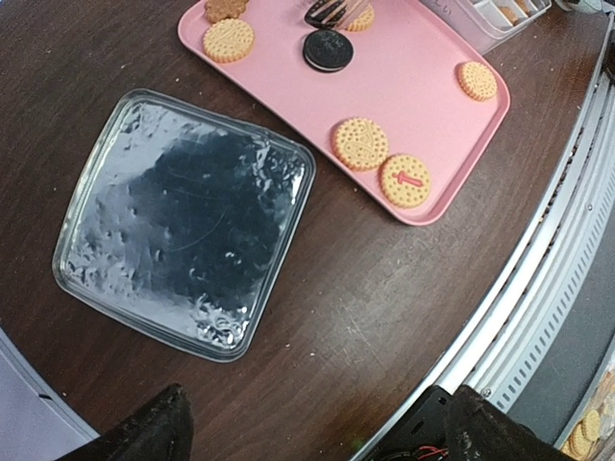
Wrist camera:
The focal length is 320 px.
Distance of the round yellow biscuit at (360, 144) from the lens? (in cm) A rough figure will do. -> 26 cm.
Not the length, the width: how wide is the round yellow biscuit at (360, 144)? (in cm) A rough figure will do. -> 5 cm.
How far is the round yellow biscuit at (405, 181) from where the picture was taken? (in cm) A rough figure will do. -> 27 cm.
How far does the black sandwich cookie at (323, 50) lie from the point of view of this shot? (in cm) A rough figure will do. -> 26 cm.
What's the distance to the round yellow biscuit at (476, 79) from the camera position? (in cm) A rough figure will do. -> 29 cm.
